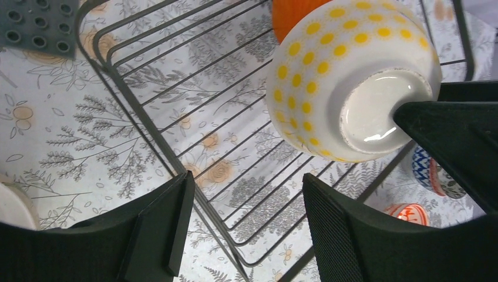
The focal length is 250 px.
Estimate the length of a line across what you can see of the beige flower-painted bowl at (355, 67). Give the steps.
True size ≈ 10.5 cm
Opposite edges: (267, 81), (440, 81)
Apparent size = 440 - 267 = 173 px
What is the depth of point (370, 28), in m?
0.137
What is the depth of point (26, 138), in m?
0.217
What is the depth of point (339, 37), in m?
0.141
